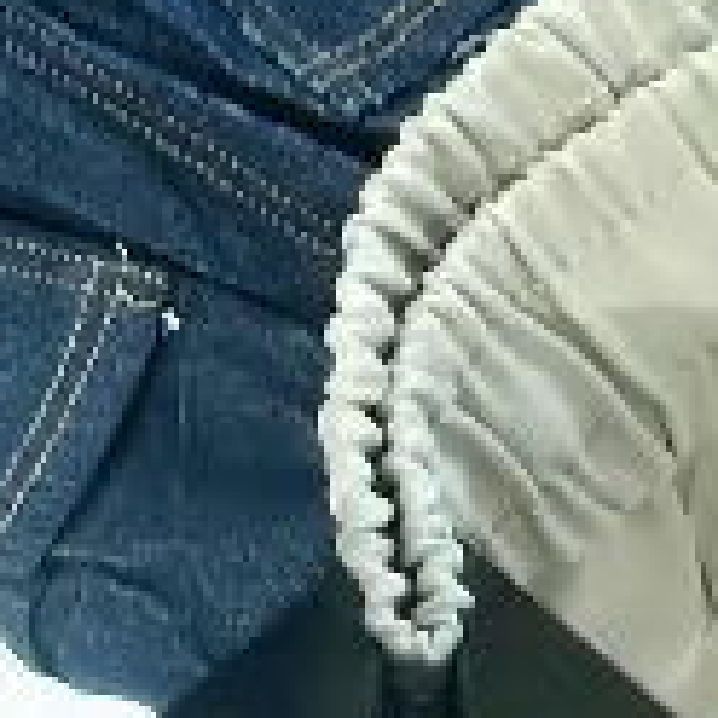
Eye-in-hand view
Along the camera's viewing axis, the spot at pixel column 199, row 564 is 27.5 cm out.
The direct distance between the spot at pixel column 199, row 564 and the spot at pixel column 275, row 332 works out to 5.1 cm.
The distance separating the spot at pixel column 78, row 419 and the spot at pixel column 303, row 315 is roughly 5.2 cm.
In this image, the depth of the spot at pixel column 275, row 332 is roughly 29.4 cm.
